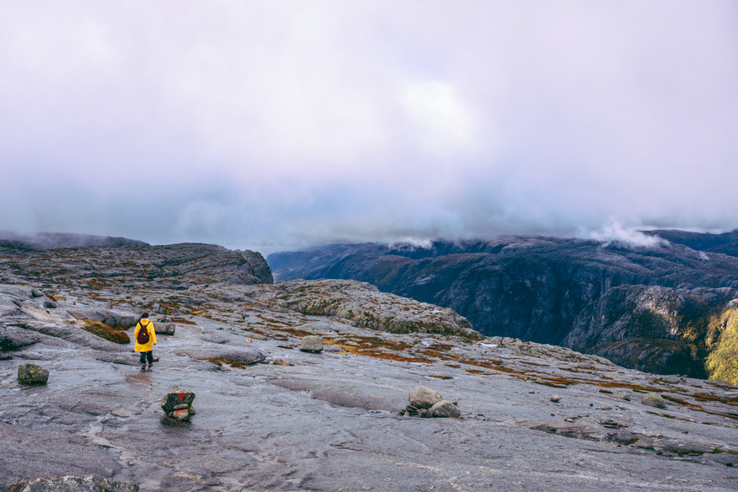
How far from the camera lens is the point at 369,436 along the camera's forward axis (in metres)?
16.9

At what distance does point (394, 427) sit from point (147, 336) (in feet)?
57.3

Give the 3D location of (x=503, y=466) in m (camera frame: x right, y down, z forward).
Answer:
(4.98, 8.45, 14.51)

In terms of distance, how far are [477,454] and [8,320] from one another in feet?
110

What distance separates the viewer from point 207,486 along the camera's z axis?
9.99m

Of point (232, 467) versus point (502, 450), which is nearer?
point (232, 467)

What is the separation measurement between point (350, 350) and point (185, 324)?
30.5 meters

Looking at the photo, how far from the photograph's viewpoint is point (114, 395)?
1653cm

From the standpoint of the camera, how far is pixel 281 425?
16.6 metres

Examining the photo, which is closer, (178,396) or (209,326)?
(178,396)

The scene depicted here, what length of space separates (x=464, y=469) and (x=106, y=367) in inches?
837

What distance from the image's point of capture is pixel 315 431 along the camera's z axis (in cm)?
1655

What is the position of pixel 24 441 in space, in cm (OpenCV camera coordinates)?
(-1053, 601, 1032)

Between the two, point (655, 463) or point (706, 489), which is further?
point (655, 463)

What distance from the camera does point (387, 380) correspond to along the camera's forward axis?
35.2 m

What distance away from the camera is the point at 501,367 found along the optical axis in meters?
76.8

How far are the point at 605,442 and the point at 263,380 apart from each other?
21.3 m

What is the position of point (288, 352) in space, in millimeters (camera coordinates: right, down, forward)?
(-10523, 13827, 46299)

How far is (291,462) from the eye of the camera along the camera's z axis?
12729 millimetres

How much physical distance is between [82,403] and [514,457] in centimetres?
1836

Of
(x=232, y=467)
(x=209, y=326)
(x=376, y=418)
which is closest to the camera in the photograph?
(x=232, y=467)

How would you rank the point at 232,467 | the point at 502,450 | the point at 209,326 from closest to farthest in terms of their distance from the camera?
the point at 232,467 → the point at 502,450 → the point at 209,326

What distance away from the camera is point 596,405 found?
3466cm
